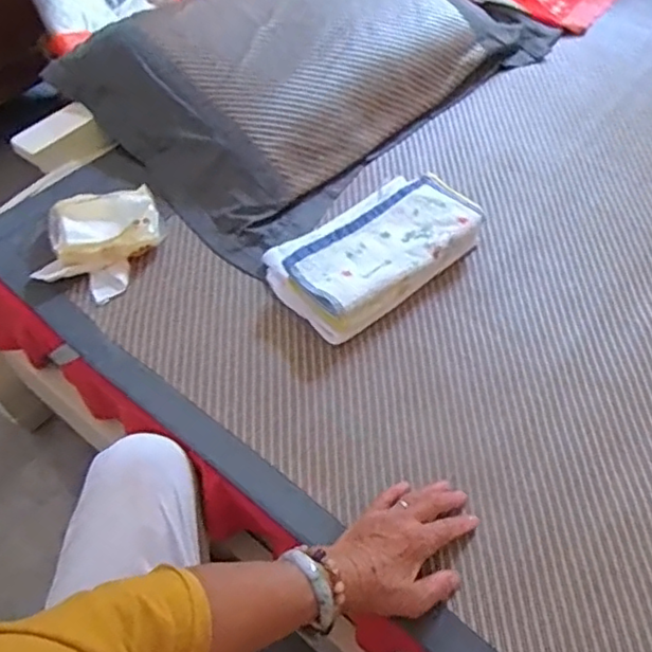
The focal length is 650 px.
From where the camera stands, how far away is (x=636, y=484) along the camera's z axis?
0.666 metres

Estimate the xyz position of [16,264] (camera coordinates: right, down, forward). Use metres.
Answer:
(-0.394, -0.079, 0.834)

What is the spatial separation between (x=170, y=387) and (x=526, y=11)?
3.048 ft

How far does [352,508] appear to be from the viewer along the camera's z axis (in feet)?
2.129

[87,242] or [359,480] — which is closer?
[359,480]

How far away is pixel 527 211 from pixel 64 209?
61.2cm

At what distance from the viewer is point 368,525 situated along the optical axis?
0.606 m

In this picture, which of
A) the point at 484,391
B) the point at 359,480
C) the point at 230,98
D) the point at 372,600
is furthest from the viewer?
the point at 230,98

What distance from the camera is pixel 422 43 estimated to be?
992 mm

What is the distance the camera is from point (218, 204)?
0.853m

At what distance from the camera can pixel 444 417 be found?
0.710 m

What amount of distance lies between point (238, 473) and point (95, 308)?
0.891ft

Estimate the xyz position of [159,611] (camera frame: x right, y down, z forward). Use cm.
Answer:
(-10.6, 18.1, 41.5)

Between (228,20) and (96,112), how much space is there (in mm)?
230

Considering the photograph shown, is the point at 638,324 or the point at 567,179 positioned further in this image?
the point at 567,179

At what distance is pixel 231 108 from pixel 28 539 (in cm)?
77.4

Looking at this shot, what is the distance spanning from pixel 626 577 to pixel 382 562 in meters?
0.237

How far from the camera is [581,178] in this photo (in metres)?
0.941

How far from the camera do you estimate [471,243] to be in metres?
0.838

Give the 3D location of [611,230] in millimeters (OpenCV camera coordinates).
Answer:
(384, -129, 883)

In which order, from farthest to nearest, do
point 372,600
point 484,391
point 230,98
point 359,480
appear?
point 230,98, point 484,391, point 359,480, point 372,600

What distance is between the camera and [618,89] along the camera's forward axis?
104.2 centimetres

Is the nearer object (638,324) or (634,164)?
(638,324)
